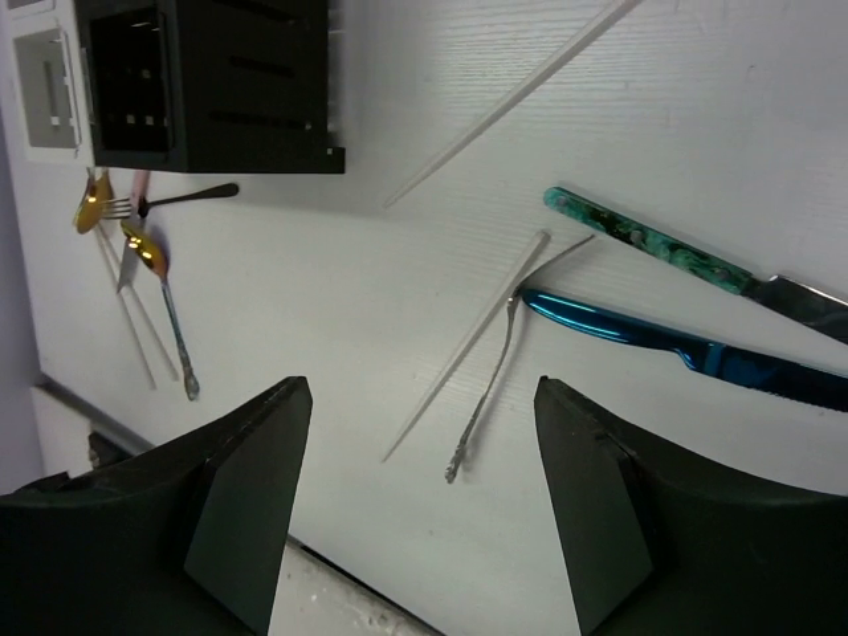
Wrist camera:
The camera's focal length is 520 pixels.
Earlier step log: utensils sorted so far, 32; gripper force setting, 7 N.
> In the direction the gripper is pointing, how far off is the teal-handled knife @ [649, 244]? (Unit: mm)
130
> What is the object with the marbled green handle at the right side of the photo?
a knife
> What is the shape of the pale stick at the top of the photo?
long, thin and tapered
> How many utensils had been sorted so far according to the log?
32
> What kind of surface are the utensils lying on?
a white tabletop
